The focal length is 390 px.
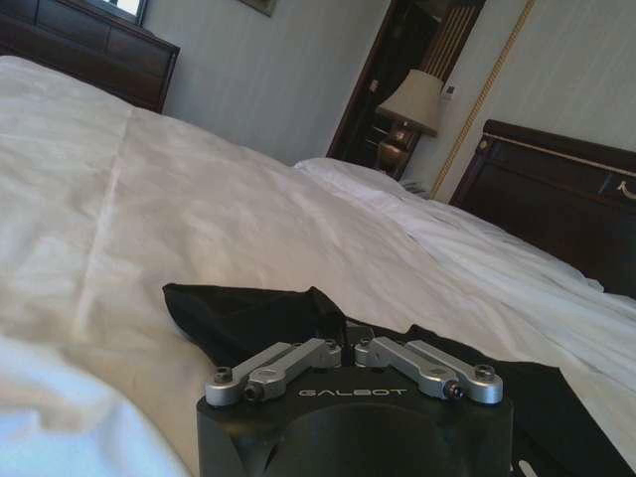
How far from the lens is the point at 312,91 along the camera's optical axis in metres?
3.500

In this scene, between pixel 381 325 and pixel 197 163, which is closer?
pixel 381 325

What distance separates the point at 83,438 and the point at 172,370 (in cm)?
8.0

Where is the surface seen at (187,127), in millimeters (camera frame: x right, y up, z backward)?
(-410, 361, -1206)

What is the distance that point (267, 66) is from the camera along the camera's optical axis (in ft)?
10.682

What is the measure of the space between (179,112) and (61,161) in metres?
2.886

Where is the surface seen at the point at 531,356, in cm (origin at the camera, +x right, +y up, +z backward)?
(34.3, -18.2, -63.2)

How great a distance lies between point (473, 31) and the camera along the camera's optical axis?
99.47 inches

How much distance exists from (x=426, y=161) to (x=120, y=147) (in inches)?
88.76

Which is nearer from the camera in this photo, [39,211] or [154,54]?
[39,211]

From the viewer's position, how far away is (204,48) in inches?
118.64

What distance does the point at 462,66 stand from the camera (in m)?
2.545

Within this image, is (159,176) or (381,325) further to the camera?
(159,176)

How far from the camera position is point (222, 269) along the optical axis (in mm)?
436

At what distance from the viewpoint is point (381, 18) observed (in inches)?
136.52

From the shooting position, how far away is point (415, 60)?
342.3cm

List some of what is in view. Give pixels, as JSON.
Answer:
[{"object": "black cloth", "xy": [268, 312]}]

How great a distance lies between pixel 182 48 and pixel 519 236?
270.0 cm
